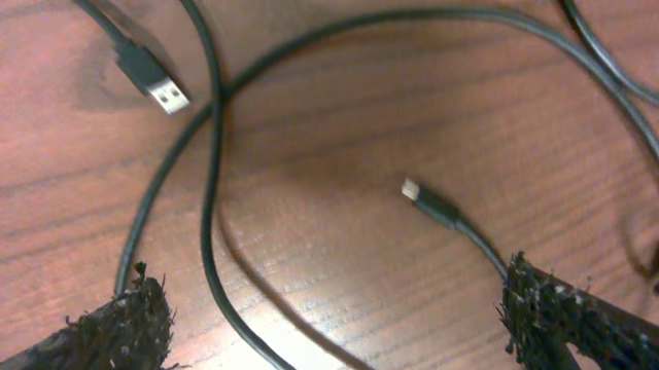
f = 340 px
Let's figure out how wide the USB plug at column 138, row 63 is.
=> 0.6 inches.
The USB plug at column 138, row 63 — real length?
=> 1.4 inches.
